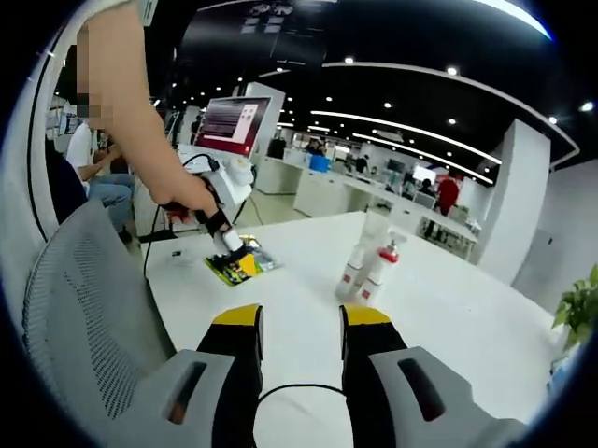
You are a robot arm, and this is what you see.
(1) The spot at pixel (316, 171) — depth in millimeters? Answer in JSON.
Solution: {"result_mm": 3047}
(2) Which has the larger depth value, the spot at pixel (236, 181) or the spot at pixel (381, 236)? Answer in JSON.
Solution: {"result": "spot at pixel (381, 236)"}
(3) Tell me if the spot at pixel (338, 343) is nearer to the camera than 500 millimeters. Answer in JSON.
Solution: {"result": true}
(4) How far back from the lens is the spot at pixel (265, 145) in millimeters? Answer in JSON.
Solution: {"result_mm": 4117}
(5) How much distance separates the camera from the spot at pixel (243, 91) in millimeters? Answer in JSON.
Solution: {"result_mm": 634}
